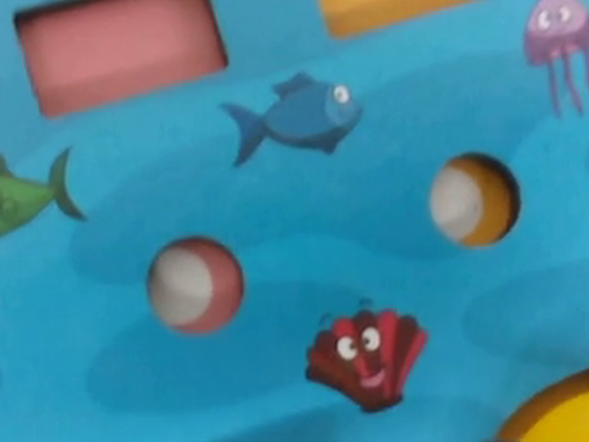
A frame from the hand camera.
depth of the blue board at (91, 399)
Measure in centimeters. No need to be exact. Depth: 14 centimeters.
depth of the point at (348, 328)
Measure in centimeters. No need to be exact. Depth: 14 centimeters.
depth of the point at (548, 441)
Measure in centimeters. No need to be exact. Depth: 14 centimeters.
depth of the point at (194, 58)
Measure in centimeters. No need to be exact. Depth: 15 centimeters.
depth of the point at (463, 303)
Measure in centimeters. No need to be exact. Depth: 15 centimeters.
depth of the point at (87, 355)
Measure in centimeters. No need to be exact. Depth: 14 centimeters.
